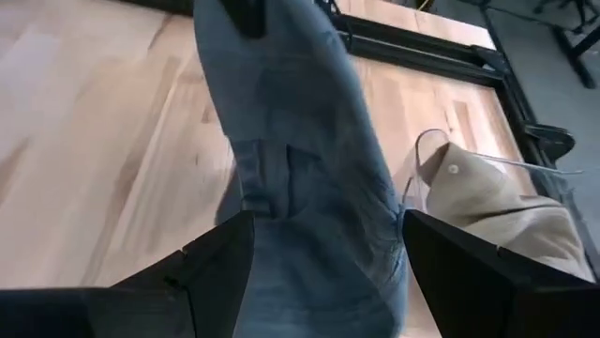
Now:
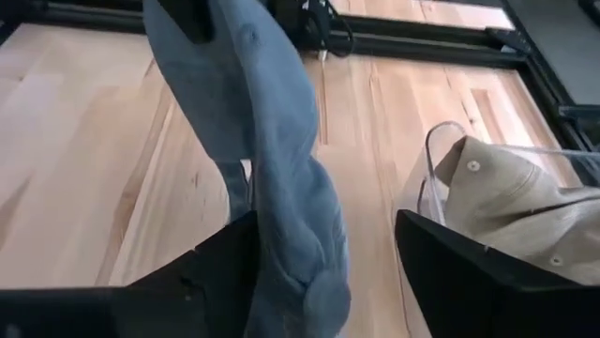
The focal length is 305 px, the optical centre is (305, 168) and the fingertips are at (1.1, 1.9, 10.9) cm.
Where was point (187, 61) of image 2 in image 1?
[230, 52]
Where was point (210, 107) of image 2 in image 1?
[240, 94]
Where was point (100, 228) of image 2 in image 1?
[101, 197]
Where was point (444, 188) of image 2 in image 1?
[426, 186]
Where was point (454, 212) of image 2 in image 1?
[434, 207]
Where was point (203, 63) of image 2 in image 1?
[247, 55]
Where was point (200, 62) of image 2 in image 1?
[243, 54]
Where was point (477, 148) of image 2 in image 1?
[458, 154]
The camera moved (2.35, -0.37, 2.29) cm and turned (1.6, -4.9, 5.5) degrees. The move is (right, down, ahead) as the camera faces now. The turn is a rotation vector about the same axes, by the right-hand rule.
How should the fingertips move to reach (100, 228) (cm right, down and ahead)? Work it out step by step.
In image 1: (101, 197)
Lens distortion: small
Corrected for the turn = (101, 197) rotated by (-1.6, 4.9, -5.5) degrees = (140, 221)
Shift in x = 140 - 100 = 40 px
Pixels from centre = 140 - 305 = -165 px
Depth = (focal length * move right - pixels from centre * move ahead) / shift = (305 * 2.35 - (-165) * 2.29) / 40 = (716.75 - (-377.85)) / 40 = 1094.6 / 40 = 27.4 cm
Right of the camera: about -18.6 cm
Down from the camera: about 5.5 cm
From the fingertips = (right, down, depth) - fingertips = (-18.6, 5.5, 27.4) - (1.1, 1.9, 10.9) = (-19.7, 3.6, 16.5) cm
Would the fingertips close on that exact spot? no
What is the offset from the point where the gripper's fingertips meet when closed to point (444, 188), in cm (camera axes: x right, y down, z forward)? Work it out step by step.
In image 1: (426, 186)
Lens distortion: small
Corrected for the turn = (426, 186) rotated by (-1.6, 4.9, -5.5) degrees = (459, 182)
Shift in x = 459 - 444 = 15 px
Pixels from centre = 459 - 305 = 154 px
Depth = (focal length * move right - pixels from centre * move ahead) / shift = (305 * 2.35 - 154 * 2.29) / 15 = (716.75 - 352.66) / 15 = 364.09 / 15 = 24.3 cm
Right of the camera: about 11.2 cm
Down from the camera: about 1.5 cm
From the fingertips = (right, down, depth) - fingertips = (11.2, 1.5, 24.3) - (1.1, 1.9, 10.9) = (10.1, -0.4, 13.4) cm
Would the fingertips close on that exact spot? no
